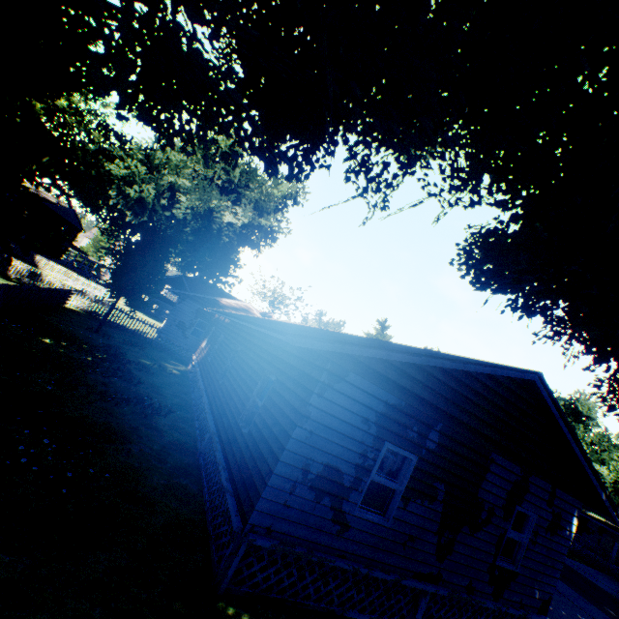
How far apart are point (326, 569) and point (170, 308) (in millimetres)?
53698

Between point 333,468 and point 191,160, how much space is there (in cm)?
4341

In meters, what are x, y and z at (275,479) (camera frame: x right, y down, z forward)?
(-0.64, 3.14, 5.73)

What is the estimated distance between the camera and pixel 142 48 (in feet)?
10.3

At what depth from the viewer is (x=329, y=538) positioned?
20.4 feet

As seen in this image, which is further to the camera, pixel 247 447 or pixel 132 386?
pixel 132 386

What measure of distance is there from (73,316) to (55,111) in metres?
15.7

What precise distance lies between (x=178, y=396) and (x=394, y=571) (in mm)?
11884

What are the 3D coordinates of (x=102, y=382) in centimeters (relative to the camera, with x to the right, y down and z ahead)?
(-795, 280, 1186)

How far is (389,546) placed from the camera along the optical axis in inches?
268

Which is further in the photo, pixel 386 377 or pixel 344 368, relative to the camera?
pixel 386 377

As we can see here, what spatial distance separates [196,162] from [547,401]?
44329mm

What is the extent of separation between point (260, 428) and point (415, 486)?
3.76 meters

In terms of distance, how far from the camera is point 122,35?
9.29 feet

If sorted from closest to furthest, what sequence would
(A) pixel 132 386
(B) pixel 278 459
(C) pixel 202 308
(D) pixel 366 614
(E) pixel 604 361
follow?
(B) pixel 278 459
(D) pixel 366 614
(A) pixel 132 386
(E) pixel 604 361
(C) pixel 202 308

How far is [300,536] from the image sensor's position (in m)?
5.96

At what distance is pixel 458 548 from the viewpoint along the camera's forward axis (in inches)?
300

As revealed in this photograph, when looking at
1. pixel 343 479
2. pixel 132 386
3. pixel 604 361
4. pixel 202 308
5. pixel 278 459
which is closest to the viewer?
pixel 278 459

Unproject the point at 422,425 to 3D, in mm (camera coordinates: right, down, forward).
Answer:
(2570, 2636, 7059)

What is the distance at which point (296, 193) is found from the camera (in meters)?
45.0

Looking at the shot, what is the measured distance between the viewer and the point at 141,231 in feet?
64.7

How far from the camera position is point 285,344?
857cm

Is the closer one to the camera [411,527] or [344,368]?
[344,368]
